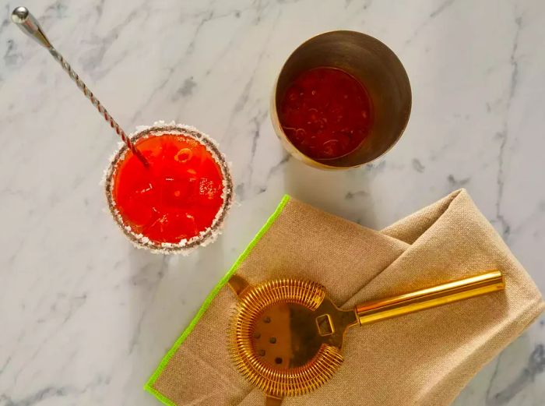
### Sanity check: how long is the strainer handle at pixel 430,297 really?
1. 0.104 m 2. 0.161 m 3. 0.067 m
1

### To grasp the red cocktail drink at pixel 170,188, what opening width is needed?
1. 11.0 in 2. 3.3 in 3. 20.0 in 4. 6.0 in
2

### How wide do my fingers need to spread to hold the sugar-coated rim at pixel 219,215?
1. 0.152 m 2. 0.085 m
2

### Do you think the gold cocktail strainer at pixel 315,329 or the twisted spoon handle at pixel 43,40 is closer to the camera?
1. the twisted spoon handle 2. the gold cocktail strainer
1

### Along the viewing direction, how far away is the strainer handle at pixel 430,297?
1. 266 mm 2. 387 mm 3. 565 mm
3

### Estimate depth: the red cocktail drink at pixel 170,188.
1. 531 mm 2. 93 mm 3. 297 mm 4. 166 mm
1

